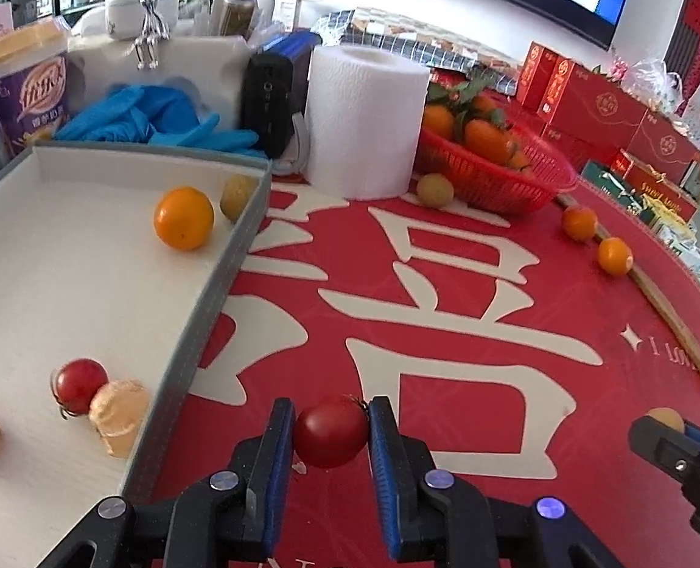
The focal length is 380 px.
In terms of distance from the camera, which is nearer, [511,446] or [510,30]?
[511,446]

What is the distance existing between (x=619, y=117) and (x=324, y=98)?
1.50 metres

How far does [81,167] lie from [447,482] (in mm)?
294

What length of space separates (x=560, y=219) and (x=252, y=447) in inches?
13.72

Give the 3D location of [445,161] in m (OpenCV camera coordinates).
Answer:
(0.072, -0.093, 0.265)

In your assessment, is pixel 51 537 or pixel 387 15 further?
pixel 387 15

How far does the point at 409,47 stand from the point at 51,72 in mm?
1428

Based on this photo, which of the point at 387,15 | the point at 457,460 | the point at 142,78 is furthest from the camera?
the point at 387,15

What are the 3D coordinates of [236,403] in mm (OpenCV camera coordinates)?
(-48, 50, 146)

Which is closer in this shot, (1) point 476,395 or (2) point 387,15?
(1) point 476,395

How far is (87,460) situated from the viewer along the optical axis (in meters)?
0.11

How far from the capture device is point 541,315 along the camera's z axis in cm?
22.2

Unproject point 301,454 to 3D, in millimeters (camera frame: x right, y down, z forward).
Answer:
(-15, 53, 108)

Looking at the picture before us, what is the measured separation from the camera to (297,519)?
0.12 metres

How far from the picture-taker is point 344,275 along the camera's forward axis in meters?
0.21

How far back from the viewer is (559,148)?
124.4cm

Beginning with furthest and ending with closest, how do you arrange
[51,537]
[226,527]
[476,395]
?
[476,395] > [51,537] > [226,527]

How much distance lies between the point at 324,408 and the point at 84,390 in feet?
0.31

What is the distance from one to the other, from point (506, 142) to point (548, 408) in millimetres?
199

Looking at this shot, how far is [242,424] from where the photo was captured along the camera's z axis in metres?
0.14

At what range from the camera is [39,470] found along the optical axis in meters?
0.10

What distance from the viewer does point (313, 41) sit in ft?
0.99

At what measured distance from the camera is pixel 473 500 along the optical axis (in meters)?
0.07
